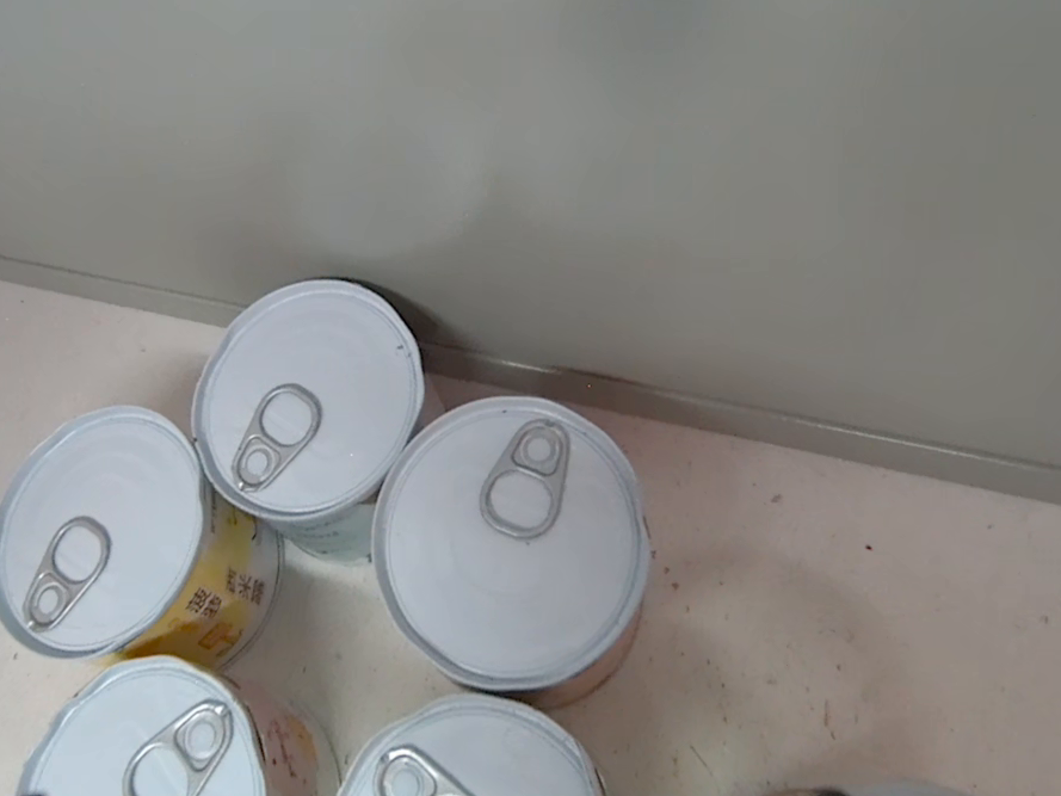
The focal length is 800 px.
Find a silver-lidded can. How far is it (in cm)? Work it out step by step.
Location: (514, 554)
Edge pixels: (475, 687), (550, 402)
Apparent span = √((550 - 475)² + (687 - 402)²) = 295 px
Physical span ≈ 7.5 cm
Depth = focal length · physical span / apparent span = 800 · 7.5 / 295 = 20.3 cm
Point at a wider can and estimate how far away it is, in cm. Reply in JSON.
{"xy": [180, 773], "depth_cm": 21.4}
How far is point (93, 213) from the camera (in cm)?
28.8
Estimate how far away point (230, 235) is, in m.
0.268
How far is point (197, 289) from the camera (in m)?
0.322
